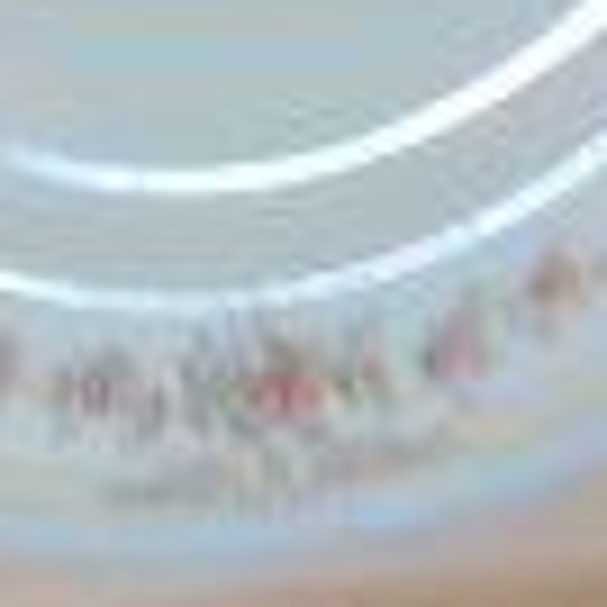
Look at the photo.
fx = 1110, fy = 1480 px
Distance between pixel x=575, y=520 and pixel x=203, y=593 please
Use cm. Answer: 8.3 cm
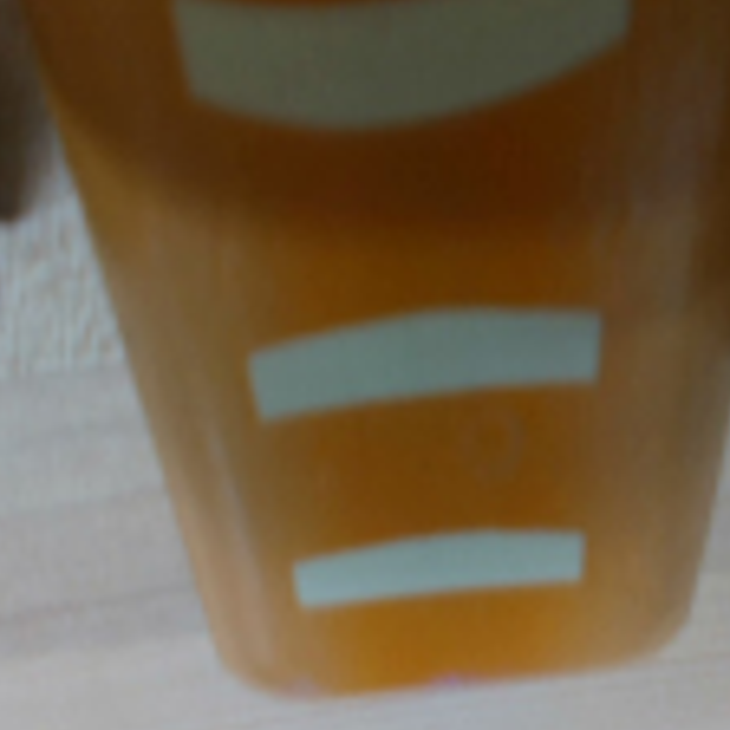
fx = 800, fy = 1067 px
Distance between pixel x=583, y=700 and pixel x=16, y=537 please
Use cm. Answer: 7.3 cm
